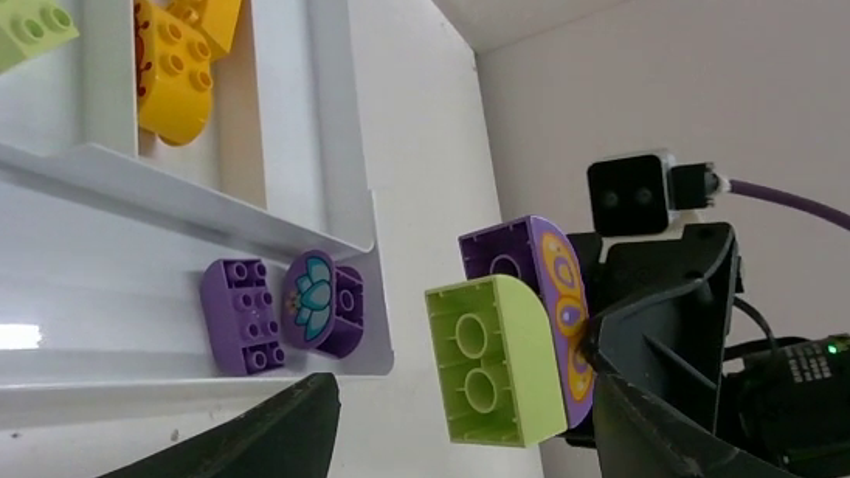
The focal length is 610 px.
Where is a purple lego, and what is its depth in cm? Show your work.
Location: (236, 298)
Opposite edges: (228, 259), (253, 373)
Size in pixels = sqrt((253 - 228)^2 + (373 - 259)^2) = 117 px
True size ≈ 6.1 cm
Distance = focal length * true size / size in pixels = 610 * 6.1 / 117 = 31.8 cm
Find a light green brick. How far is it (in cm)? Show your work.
Location: (490, 332)
Opposite edges: (482, 278), (510, 443)
Size in pixels = sqrt((510 - 482)^2 + (443 - 278)^2) = 167 px
True size ≈ 4.6 cm
Distance = focal length * true size / size in pixels = 610 * 4.6 / 167 = 16.8 cm
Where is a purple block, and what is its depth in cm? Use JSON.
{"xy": [529, 249], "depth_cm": 17.9}
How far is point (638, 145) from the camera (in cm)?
82.9
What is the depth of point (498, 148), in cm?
89.8
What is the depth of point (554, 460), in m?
0.84
